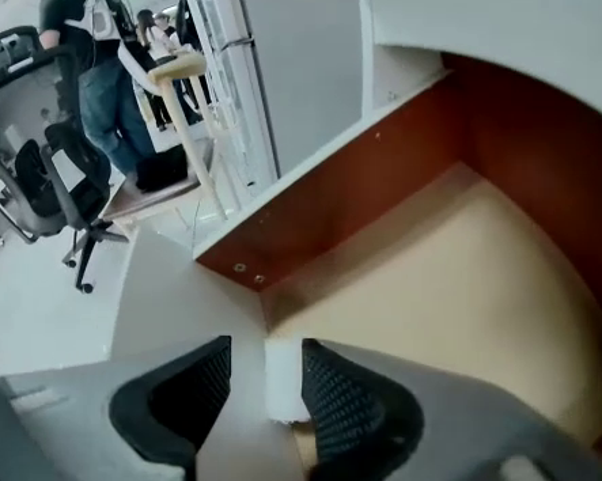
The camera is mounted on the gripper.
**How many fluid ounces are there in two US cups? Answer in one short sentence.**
Two US cups hold 16 US fluid ounces.

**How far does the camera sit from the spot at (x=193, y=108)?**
The distance from the camera to the spot at (x=193, y=108) is 2201 mm.

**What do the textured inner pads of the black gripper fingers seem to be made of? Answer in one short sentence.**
They seem to be made of black rubber or a similar soft plastic.

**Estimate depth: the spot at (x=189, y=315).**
The camera sees the spot at (x=189, y=315) at a depth of 139 mm.

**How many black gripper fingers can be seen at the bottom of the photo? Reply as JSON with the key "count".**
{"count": 2}

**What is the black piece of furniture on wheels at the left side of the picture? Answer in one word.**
Chair

